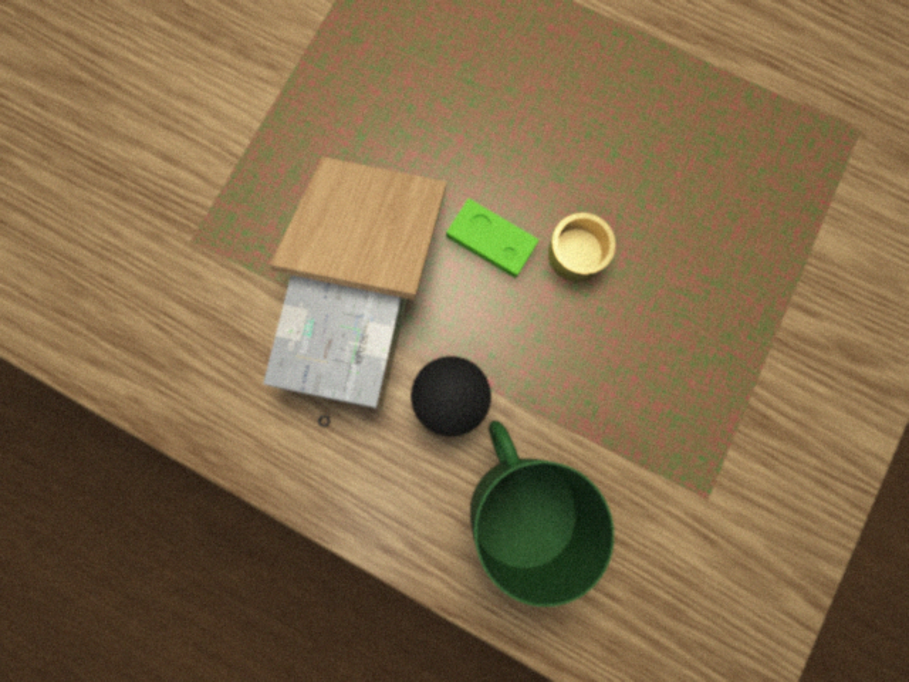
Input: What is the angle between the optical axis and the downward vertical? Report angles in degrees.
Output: 9
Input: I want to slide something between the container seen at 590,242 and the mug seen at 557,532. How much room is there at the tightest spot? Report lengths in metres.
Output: 0.15
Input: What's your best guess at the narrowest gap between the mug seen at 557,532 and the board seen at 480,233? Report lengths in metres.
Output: 0.14
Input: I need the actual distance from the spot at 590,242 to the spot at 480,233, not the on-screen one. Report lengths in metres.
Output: 0.10
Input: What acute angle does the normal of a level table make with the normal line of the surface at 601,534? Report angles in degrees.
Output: 90
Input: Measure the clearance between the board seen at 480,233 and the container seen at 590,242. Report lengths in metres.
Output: 0.01
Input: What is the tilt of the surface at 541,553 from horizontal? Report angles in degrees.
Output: 1
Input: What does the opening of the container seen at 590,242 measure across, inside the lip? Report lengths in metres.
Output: 0.05
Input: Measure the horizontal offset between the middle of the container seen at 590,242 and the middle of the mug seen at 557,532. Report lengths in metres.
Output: 0.24
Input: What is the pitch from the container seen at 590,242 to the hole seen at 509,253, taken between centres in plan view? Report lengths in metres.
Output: 0.06
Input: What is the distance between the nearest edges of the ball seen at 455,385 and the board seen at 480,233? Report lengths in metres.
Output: 0.09
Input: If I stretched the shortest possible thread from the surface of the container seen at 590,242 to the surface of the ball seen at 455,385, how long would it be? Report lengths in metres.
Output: 0.12
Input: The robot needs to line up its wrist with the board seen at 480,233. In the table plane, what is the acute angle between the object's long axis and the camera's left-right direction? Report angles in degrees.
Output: 32
